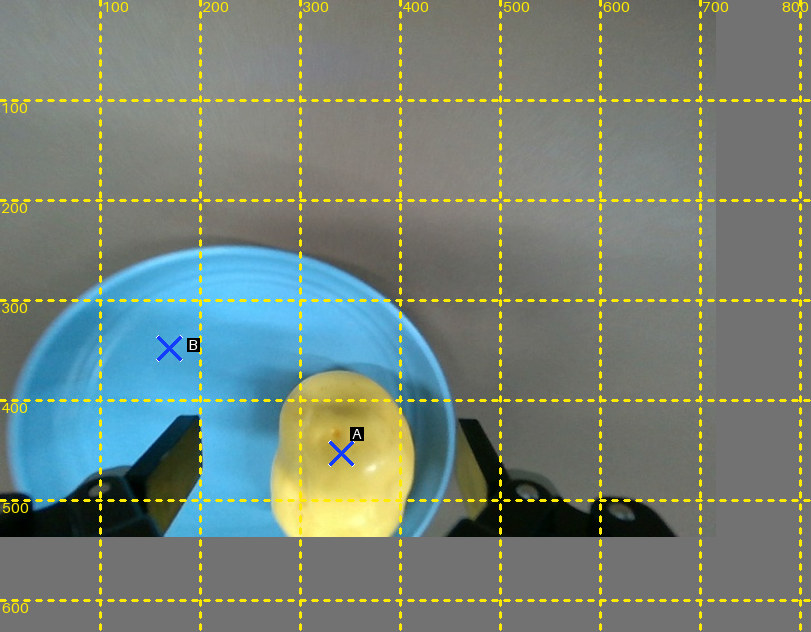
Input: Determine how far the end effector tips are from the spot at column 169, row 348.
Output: Around 3 in.
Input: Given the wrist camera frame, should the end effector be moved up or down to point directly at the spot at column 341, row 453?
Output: Down.
